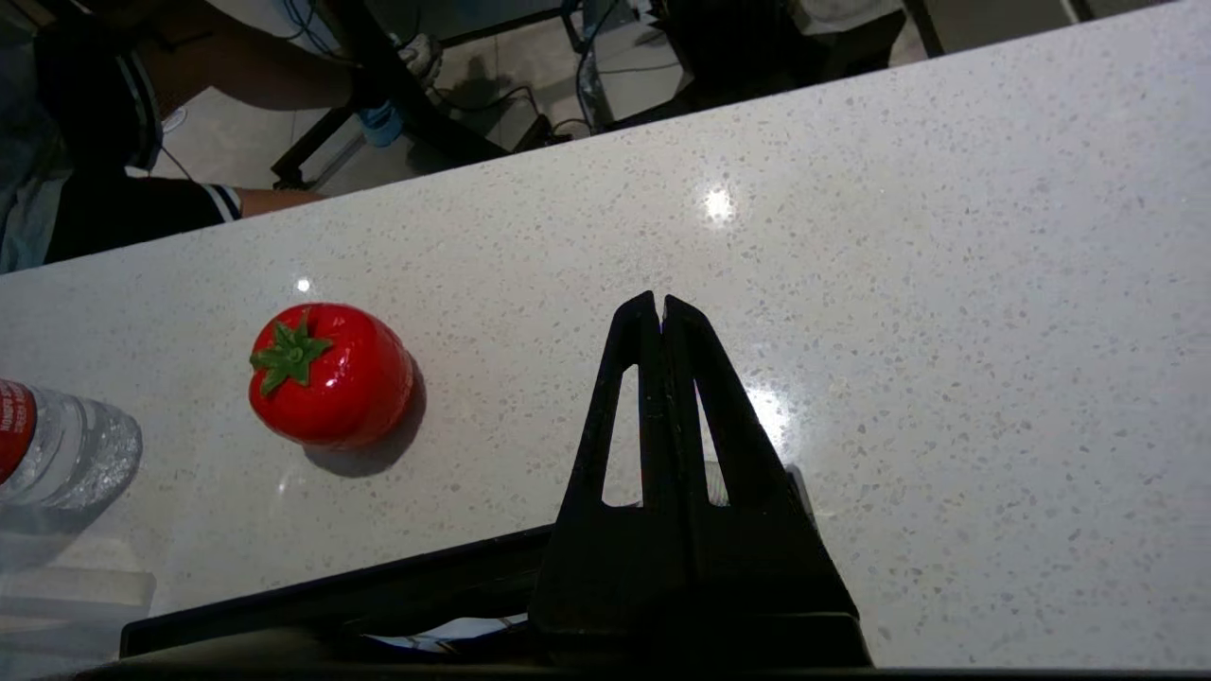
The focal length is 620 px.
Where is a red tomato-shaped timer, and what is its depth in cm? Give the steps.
Position in the image: (325, 375)
Opposite edges: (253, 370), (413, 380)
Apparent span = sqrt((413 - 253)**2 + (380 - 370)**2) = 160 px
Real span ~ 7.5 cm
Distance = focal length * real span / apparent span = 620 * 7.5 / 160 = 29.1 cm
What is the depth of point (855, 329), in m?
0.298
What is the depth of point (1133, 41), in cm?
29.7
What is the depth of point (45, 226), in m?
0.738
